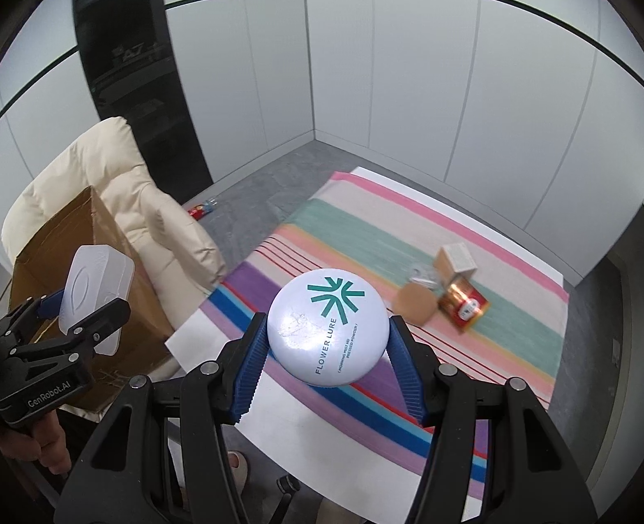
Give me the direct distance from pixel x=216, y=455 to pixel x=411, y=462. In cm, please. Reply in plain English.
From pixel x=216, y=455 to pixel x=411, y=462 it is 30.3 centimetres.
Let me know the depth of pixel x=216, y=455. In cm, please. Reply in plain English.
In this image, the depth of pixel x=216, y=455 is roughly 4.1 centimetres.
In terms of depth, which comes first from the camera: pixel x=451, y=75 or pixel x=429, y=212? Reply in plain English.
Of pixel x=429, y=212 and pixel x=451, y=75, the one nearer the lens is pixel x=429, y=212.
Tell me the distance between pixel x=243, y=175 and pixel x=451, y=75. In cm, please. Reply in plain English.
Taking depth into account, pixel x=243, y=175 and pixel x=451, y=75 are 116.4 centimetres apart.
Is the distance from the camera to pixel x=195, y=169 smaller than the distance from the camera to pixel x=370, y=279? Yes or no?
No.
What's the length of the vector from pixel x=195, y=169 to pixel x=370, y=279, in cm? Reply in plain English.
A straight line from pixel x=195, y=169 to pixel x=370, y=279 would be 107.8 centimetres long.
Find out if pixel x=243, y=175 is farther than 60 centimetres from the camera
Yes or no?
Yes.
Can you tell how far pixel x=411, y=462 is from the camera, in cm? Reply in plain English.
The scene depth at pixel x=411, y=462 is 22.4 centimetres.
